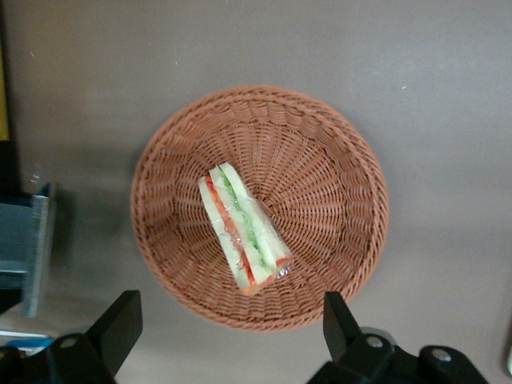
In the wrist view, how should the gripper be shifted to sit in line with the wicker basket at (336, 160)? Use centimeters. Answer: right by 10.4 centimetres and up by 6.0 centimetres
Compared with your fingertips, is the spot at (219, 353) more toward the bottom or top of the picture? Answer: bottom
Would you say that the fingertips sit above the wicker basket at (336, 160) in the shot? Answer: no
